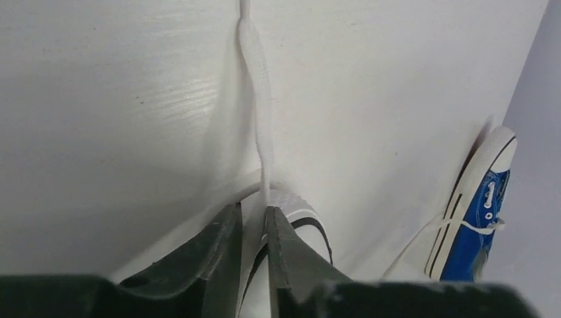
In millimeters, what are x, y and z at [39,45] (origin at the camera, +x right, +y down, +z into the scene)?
(-60, -28, 89)

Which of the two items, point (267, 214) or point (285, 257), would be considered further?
point (267, 214)

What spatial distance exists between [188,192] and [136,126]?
0.038m

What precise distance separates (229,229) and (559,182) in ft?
2.228

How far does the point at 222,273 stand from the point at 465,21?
0.306 metres

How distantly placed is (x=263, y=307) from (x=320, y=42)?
0.404 feet

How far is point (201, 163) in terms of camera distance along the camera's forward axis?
0.475 ft

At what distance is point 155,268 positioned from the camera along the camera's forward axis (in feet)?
0.269

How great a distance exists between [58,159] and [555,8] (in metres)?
0.672

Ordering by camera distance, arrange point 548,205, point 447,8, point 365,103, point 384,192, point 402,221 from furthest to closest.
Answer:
1. point 548,205
2. point 402,221
3. point 384,192
4. point 447,8
5. point 365,103

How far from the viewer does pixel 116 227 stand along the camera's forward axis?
12.5 cm

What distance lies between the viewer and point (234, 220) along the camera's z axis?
0.124m

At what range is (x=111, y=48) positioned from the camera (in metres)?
0.102

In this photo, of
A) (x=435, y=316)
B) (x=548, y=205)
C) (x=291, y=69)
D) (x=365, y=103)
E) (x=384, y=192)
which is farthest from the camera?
(x=548, y=205)

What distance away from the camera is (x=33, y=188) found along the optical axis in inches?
3.92

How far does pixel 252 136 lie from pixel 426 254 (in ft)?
1.547

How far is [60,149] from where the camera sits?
102 millimetres

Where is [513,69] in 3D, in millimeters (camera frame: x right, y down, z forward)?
(321, -122, 518)

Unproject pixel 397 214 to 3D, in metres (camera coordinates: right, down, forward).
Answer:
(0.114, 0.054, 0.362)

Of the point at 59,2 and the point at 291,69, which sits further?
the point at 291,69

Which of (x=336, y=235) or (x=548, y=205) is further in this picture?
(x=548, y=205)

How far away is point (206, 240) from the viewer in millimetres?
101

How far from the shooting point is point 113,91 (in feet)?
0.353
